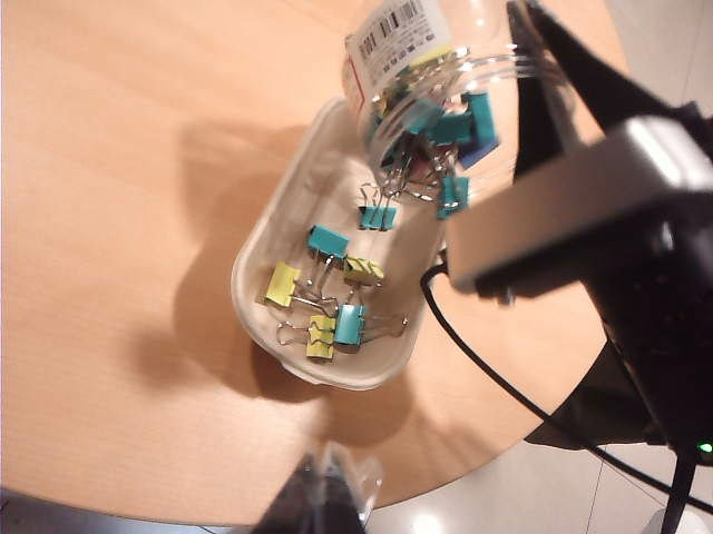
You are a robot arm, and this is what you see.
Input: Estimate the real-world distance between the surface at <64, 79> and the beige tub at <251, 268>. A rough figure will do. Reply in plain English.
Output: ~16 centimetres
Input: Is it the jar at <429, 67> or the beige tub at <251, 268> that's closer to the camera? Reply in plain English.
Output: The jar, I think.
Input: Please tell me the depth of the surface at <242, 456> as seen from the camera. A rough figure will do. Reply in plain English.
Output: Around 29 centimetres.
Input: From where this photo was taken, how far away is the surface at <432, 510>? A rough figure will do. Reply in plain English.
Output: Around 108 centimetres.
Input: What depth would a depth sensor at the camera report for the surface at <75, 189>? A rough figure will do. Reply in plain English.
Output: 28 centimetres, roughly.
Input: So which is further, the surface at <330, 75> or the surface at <64, 79>? Reply in plain English.
Output: I think the surface at <330, 75>.
Input: Say how far the surface at <115, 159> is from the jar at <429, 67>. A rough figure will do. Reply in plain English.
Output: I'd say 19 centimetres.
